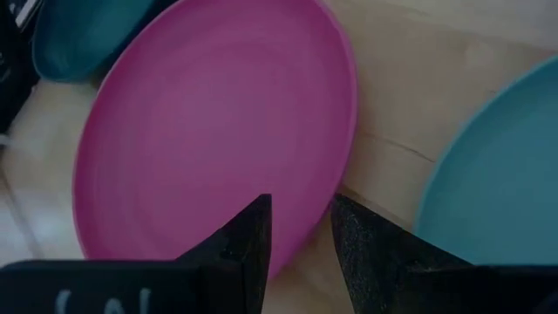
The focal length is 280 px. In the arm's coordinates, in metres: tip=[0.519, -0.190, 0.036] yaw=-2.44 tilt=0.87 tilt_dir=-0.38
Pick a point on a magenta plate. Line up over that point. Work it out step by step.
Magenta plate: at (220, 126)
Where the gripper would land: (327, 218)
Offset right in the image: about -0.067 m
Offset up in the image: about 0.065 m
Image right, in the arm's axes = (cos(yaw), sin(yaw)) = (cos(-2.44), sin(-2.44)) = (-0.764, -0.645)
Image up, in the arm's axes = (-sin(yaw), cos(yaw)) = (0.645, -0.764)
Move = offset right * image right + offset up * image up = -0.067 * (-0.764, -0.645) + 0.065 * (0.645, -0.764) = (0.093, -0.006) m
Goal = tip + move = (0.519, -0.190) + (0.093, -0.006) = (0.612, -0.196) m
Length of the move = sqrt(0.093^2 + (-0.006)^2) = 0.093 m
Already lined up (within 0.02 m)? 0.093 >= 0.02, so no
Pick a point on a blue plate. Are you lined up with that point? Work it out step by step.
Blue plate: at (486, 218)
Where the gripper would land: (327, 218)
Offset right in the image: about 0.061 m
Offset up in the image: about -0.004 m
Image right, in the arm's axes = (cos(yaw), sin(yaw)) = (cos(-2.44), sin(-2.44)) = (-0.764, -0.645)
Image up, in the arm's axes = (-sin(yaw), cos(yaw)) = (0.645, -0.764)
Move = offset right * image right + offset up * image up = 0.061 * (-0.764, -0.645) + (-0.004) * (0.645, -0.764) = (-0.049, -0.036) m
Goal = tip + move = (0.519, -0.190) + (-0.049, -0.036) = (0.470, -0.226) m
Length of the move = sqrt((-0.049)^2 + (-0.036)^2) = 0.061 m
Lined up (within 0.02 m)? 0.061 >= 0.02, so no
